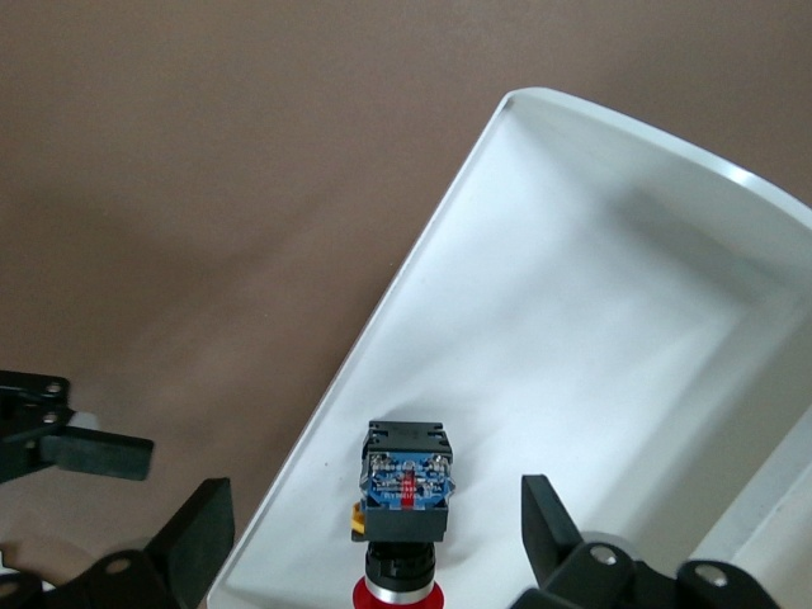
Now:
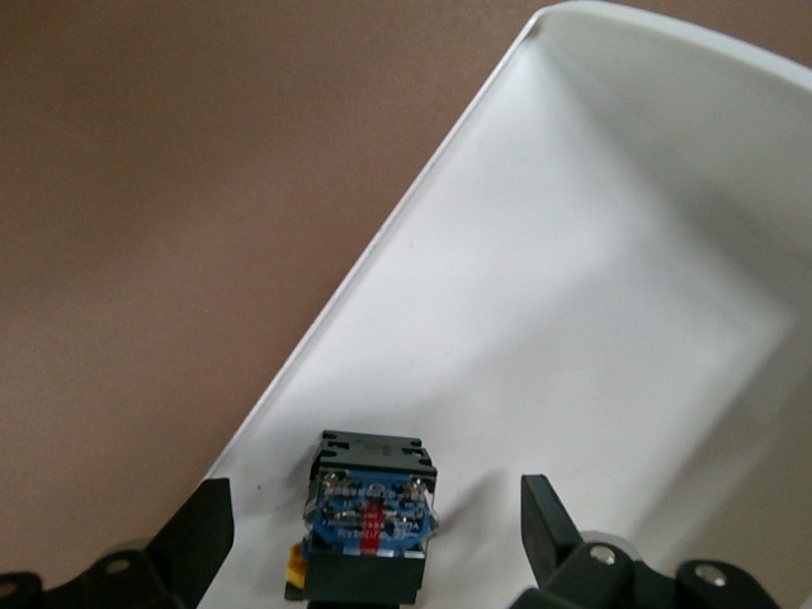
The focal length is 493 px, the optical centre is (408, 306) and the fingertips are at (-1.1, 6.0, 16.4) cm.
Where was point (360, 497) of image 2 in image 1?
[398, 471]
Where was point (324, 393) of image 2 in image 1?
[368, 393]
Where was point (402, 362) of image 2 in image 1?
[425, 370]
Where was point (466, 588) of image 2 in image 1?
[480, 528]
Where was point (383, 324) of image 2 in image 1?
[408, 344]
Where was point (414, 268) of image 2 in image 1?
[428, 301]
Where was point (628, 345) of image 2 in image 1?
[604, 341]
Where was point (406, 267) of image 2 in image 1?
[422, 301]
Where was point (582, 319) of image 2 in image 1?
[565, 323]
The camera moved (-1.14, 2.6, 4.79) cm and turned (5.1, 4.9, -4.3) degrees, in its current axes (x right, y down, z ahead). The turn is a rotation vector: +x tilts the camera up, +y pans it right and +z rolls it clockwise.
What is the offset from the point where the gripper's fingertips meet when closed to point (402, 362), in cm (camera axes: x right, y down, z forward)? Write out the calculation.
In image 1: (425, 370)
Lens distortion: small
Without the rotation = (425, 370) rotated by (-5.1, -4.9, 4.3) degrees = (376, 415)
Disparity in y = 415 − 362 = 53 px
Pixels from centre = 415 − 306 = 109 px
Depth = (focal length × move down − pixels from centre × move ahead) / disparity = (493 × 2.6 − 109 × 4.79) / 53 = (1281.8 − 522.11) / 53 = 759.69 / 53 = 14.3 cm
Right of the camera = (x − centre x) × depth / focal length = (402 − 408) × 14.3 / 493 = -0.2 cm
Down from the camera = (y − centre y) × depth / focal length = (362 − 306) × 14.3 / 493 = 1.6 cm
From the fingertips = (right, down, depth) − fingertips = (-0.2, 1.6, 14.3) − (-1.1, 6.0, 16.4) = (0.9, -4.4, -2.1) cm
Would the fingertips close on that exact spot? no
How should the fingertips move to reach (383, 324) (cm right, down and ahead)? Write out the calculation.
In image 1: (408, 344)
Lens distortion: small
Without the rotation = (408, 344) rotated by (-5.1, -4.9, 4.3) degrees = (361, 387)
Disparity in y = 387 − 324 = 63 px
Pixels from centre = 387 − 306 = 81 px
Depth = (focal length × move down − pixels from centre × move ahead) / disparity = (493 × 2.6 − 81 × 4.79) / 63 = (1281.8 − 387.99) / 63 = 893.81 / 63 = 14.2 cm
Right of the camera = (x − centre x) × depth / focal length = (383 − 408) × 14.2 / 493 = -0.7 cm
Down from the camera = (y − centre y) × depth / focal length = (324 − 306) × 14.2 / 493 = 0.5 cm
From the fingertips = (right, down, depth) − fingertips = (-0.7, 0.5, 14.2) − (-1.1, 6.0, 16.4) = (0.4, -5.5, -2.2) cm
Would the fingertips close on that exact spot? no
